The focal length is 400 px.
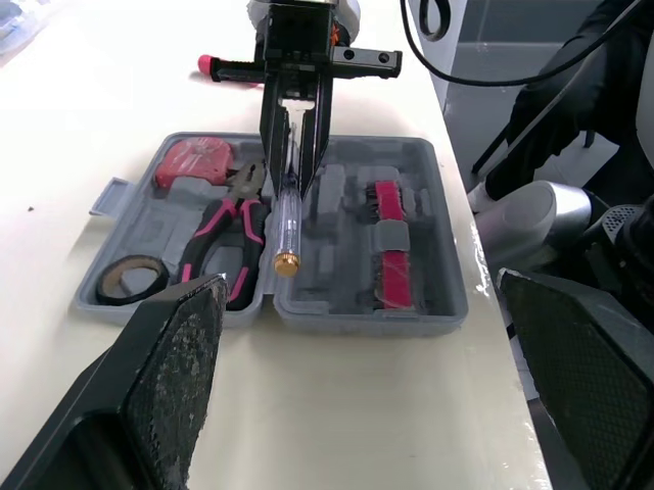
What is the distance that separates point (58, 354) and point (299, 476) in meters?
0.166

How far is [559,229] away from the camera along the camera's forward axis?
1.372ft

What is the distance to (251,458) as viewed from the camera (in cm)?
20.8

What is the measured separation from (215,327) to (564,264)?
0.429 metres

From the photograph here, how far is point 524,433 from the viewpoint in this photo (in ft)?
0.707

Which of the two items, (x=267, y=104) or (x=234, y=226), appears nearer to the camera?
(x=267, y=104)

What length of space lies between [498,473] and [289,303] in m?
0.145

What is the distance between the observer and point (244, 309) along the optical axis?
0.247 metres

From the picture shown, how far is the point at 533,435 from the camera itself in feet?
0.706

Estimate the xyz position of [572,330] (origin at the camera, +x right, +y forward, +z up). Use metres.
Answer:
(0.045, 0.074, -0.016)

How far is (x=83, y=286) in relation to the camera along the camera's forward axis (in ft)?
0.853

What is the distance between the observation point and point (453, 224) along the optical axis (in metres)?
0.315

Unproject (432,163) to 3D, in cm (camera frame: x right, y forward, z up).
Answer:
(8.6, 32.8, 6.8)

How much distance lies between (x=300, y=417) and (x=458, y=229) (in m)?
0.182

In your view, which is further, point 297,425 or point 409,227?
point 409,227

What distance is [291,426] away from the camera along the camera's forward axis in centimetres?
21.8

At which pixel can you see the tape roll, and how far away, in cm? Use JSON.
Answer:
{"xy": [132, 277], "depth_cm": 26.6}

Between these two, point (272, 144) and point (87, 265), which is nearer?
point (272, 144)
